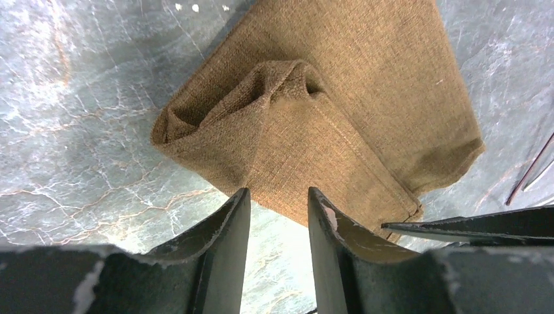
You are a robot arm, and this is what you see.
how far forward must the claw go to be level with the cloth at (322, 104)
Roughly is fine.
roughly 46 mm

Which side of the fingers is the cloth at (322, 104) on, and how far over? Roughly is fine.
right 26 mm

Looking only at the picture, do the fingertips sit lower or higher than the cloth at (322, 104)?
lower

